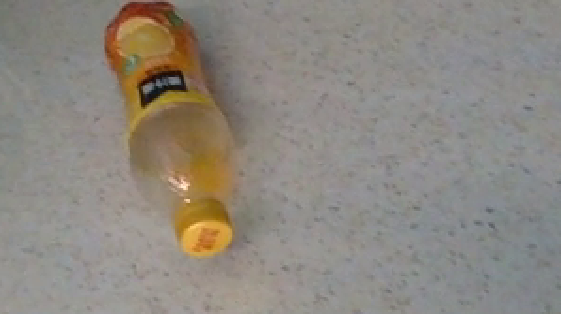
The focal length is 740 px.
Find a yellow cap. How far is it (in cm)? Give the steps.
Pixel: (202, 220)
Endpoints: (195, 202), (212, 254)
Size in pixels = √((212 - 195)² + (254 - 202)²) = 55 px
Real size ≈ 3.0 cm
Depth = focal length · real size / size in pixels = 740 · 3.0 / 55 = 40.4 cm
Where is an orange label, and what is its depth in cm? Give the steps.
Pixel: (151, 40)
Endpoints: (115, 72), (197, 48)
Size in pixels = √((197 - 115)² + (72 - 48)²) = 85 px
Real size ≈ 5.5 cm
Depth = focal length · real size / size in pixels = 740 · 5.5 / 85 = 47.9 cm
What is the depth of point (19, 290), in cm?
47.3
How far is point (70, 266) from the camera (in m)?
0.467
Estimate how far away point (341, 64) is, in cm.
48.0
